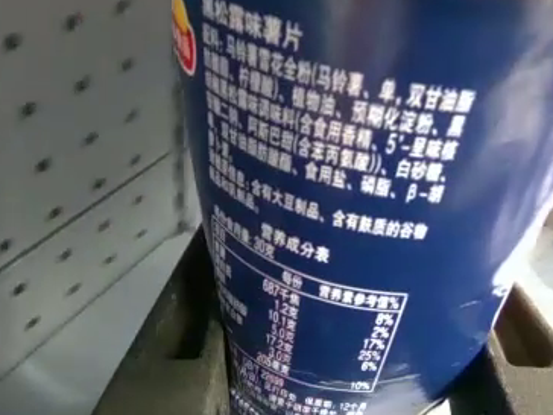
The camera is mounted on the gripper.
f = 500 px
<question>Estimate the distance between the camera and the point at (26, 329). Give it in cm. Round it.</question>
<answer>Close to 23 cm.</answer>
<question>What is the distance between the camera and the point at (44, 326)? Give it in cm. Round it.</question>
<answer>Roughly 23 cm.</answer>
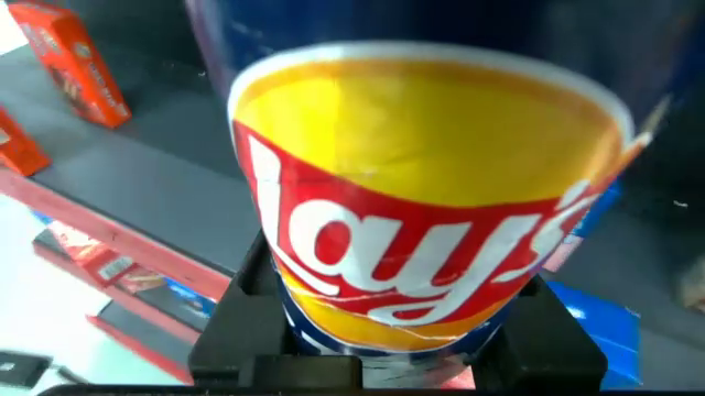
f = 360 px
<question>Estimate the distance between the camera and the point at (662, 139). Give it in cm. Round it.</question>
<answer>Close to 36 cm.</answer>
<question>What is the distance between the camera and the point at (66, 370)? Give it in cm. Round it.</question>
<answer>Roughly 121 cm.</answer>
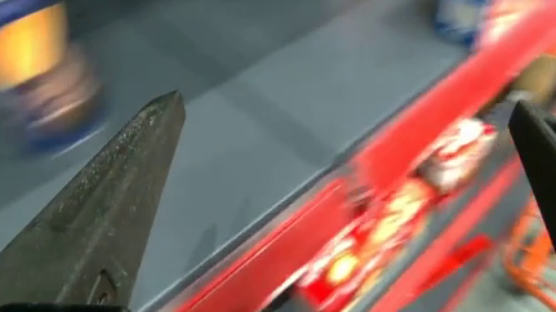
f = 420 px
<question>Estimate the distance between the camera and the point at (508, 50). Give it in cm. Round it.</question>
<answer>Close to 37 cm.</answer>
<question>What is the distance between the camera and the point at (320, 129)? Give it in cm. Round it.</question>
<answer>Roughly 31 cm.</answer>
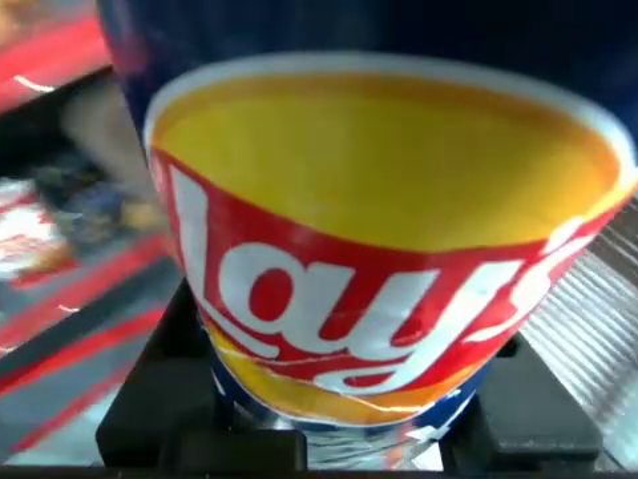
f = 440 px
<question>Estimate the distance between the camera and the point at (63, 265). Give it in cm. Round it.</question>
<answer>Close to 63 cm.</answer>
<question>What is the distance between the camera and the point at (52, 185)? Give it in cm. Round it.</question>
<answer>Roughly 57 cm.</answer>
